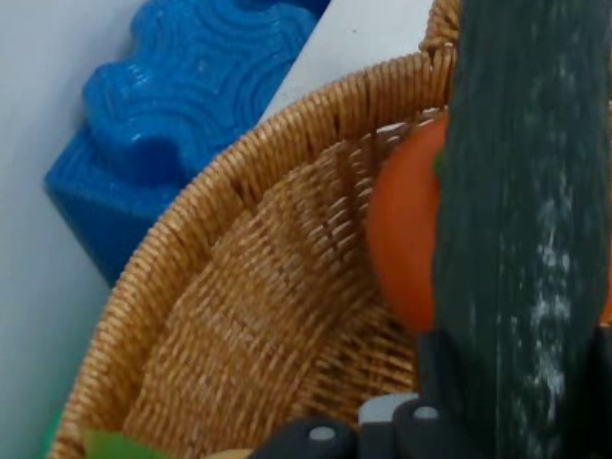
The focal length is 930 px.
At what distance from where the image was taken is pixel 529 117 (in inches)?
7.00

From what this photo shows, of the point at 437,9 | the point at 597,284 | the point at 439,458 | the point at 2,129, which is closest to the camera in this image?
the point at 439,458

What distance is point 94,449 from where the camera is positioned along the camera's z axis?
0.793 ft

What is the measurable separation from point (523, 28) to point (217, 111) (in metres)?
0.533

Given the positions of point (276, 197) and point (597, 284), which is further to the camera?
point (276, 197)

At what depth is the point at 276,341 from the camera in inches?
13.34

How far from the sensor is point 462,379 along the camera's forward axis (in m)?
0.175

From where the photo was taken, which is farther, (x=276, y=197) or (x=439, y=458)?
(x=276, y=197)

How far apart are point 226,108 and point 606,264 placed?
546 millimetres

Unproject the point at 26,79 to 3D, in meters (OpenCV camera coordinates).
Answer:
(-0.191, -0.103, 0.668)

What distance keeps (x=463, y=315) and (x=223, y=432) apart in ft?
0.543

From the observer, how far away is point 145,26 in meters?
0.756

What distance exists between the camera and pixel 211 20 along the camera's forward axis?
2.470 ft

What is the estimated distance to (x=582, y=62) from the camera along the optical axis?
18.0 centimetres

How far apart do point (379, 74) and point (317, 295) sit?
0.277 ft

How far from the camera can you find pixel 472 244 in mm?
179

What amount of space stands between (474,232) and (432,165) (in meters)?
0.132

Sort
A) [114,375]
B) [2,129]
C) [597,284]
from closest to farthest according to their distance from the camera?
[597,284], [114,375], [2,129]

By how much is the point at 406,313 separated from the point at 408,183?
4.4 centimetres

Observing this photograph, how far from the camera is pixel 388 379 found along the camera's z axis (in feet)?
1.093

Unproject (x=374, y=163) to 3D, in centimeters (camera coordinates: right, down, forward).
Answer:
(2.6, -2.5, 35.7)

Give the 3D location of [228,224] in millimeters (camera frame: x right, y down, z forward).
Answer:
(-28, -2, 339)

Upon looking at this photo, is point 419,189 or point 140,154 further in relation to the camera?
point 140,154
